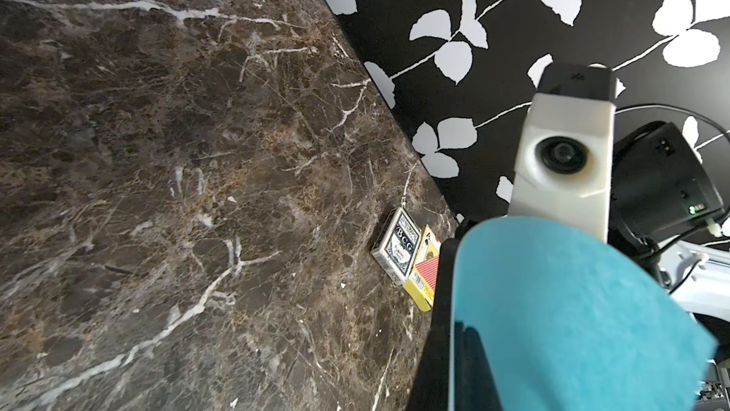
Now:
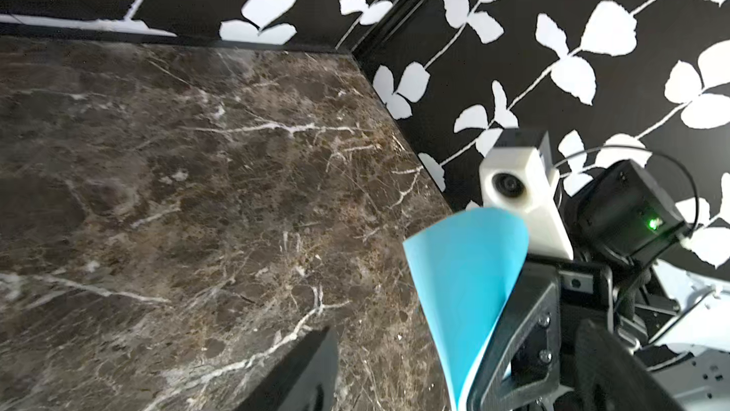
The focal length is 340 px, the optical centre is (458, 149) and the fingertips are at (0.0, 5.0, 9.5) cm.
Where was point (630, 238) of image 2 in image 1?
[659, 219]
